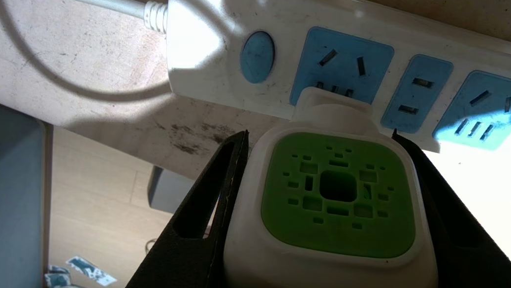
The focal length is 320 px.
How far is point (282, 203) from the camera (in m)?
0.083
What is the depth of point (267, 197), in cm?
8.4
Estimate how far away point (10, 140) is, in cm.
91.2
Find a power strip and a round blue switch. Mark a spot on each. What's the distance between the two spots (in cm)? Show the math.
Power strip: pixel (266, 30), depth ≈ 12.3 cm
Round blue switch: pixel (257, 53), depth ≈ 12.7 cm
Gap across the image ≈ 0.9 cm
Depth gap = 12.7 - 12.3 = 0.4 cm
Distance = √(gap across the image² + depth gap²) = √(0.9² + 0.4²) = 1.0 cm
